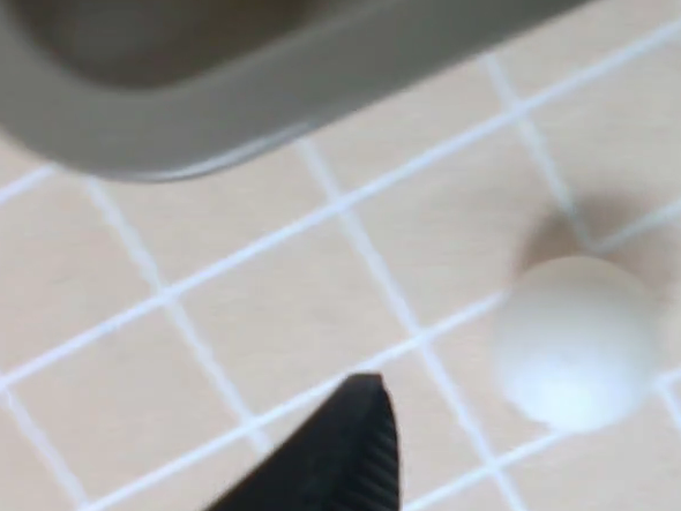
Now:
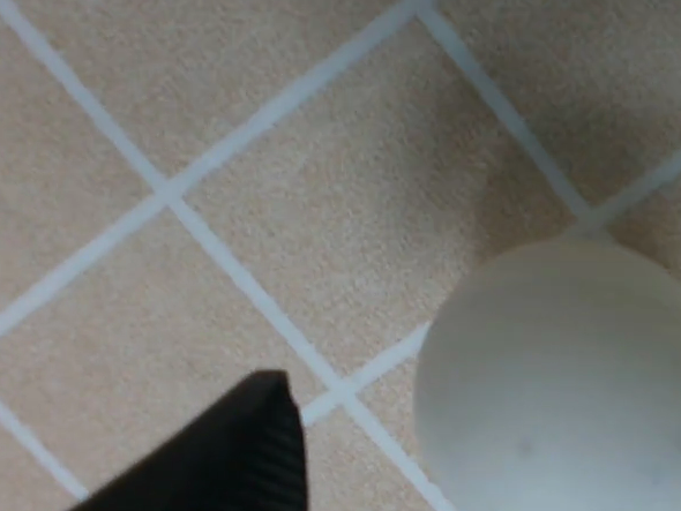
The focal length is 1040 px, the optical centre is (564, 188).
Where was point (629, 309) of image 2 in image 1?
[630, 298]
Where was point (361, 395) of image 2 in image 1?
[432, 341]
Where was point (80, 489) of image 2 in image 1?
[232, 387]
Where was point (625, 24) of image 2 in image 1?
[631, 141]
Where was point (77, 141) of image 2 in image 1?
[289, 164]
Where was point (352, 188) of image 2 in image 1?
[455, 214]
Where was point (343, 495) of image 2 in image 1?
[408, 404]
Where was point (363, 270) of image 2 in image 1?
[451, 264]
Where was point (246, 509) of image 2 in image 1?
on the gripper
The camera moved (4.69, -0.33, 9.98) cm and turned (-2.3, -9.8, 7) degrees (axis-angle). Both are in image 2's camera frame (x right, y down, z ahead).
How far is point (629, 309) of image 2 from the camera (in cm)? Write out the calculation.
In image 1: (630, 298)
Lens distortion: small
With the camera's turn undone = (630, 298) rotated by (2.3, 9.8, -7) degrees = (822, 238)
Disparity in x = 822 − 629 = 193 px
Pixels from centre = 822 − 564 = 258 px
Depth = (focal length × move right − pixels from centre × move ahead) ÷ disparity = (1040 × 4.69 − 258 × 9.98) ÷ 193 = (4877.6 − 2574.84) ÷ 193 = 2302.76 ÷ 193 = 11.9 cm
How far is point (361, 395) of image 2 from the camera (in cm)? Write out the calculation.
In image 1: (432, 341)
Lens distortion: small
With the camera's turn undone = (432, 341) rotated by (2.3, 9.8, -7) degrees = (627, 302)
Disparity in x = 627 − 361 = 266 px
Pixels from centre = 627 − 564 = 63 px
Depth = (focal length × move right − pixels from centre × move ahead) ÷ disparity = (1040 × 4.69 − 63 × 9.98) ÷ 266 = (4877.6 − 628.74) ÷ 266 = 4248.86 ÷ 266 = 16.0 cm
